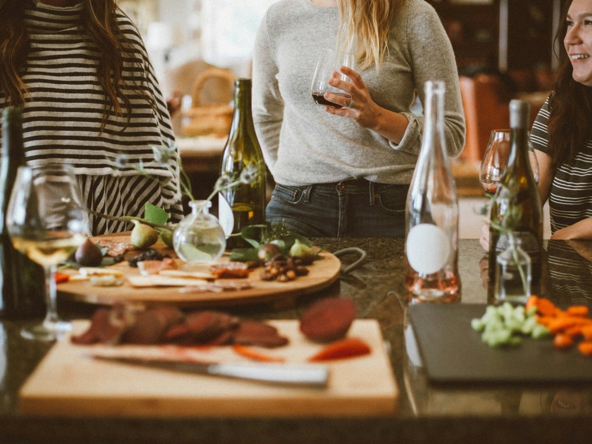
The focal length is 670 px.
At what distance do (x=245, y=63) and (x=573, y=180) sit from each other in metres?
7.62

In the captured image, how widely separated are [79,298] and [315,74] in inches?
27.1

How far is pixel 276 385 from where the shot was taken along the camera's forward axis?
647 millimetres

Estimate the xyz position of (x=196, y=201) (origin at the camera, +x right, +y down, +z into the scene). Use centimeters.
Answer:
(-16, -3, 105)

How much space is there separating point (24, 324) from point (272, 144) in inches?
50.0

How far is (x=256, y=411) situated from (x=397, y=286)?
1.62 feet

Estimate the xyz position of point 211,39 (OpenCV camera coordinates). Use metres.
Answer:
(-1.21, -2.64, 9.61)

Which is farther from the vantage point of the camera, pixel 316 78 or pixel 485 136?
pixel 485 136

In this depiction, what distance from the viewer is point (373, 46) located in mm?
1660

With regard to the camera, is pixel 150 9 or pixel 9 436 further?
pixel 150 9

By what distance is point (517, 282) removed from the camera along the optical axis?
3.08 ft

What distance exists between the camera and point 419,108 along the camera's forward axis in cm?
216

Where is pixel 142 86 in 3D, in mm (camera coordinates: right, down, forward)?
(-408, -360, 1772)

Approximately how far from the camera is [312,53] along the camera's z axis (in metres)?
1.79

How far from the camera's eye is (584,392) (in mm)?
679

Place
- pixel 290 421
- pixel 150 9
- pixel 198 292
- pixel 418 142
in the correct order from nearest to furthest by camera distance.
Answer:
pixel 290 421
pixel 198 292
pixel 418 142
pixel 150 9

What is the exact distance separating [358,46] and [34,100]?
32.5 inches

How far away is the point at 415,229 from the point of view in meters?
0.96

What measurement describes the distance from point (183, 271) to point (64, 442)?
419 mm

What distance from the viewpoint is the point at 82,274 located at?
1023mm

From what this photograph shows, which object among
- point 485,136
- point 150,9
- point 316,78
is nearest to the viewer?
point 316,78

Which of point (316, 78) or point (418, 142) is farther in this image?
point (418, 142)

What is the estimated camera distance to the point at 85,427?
0.62 m
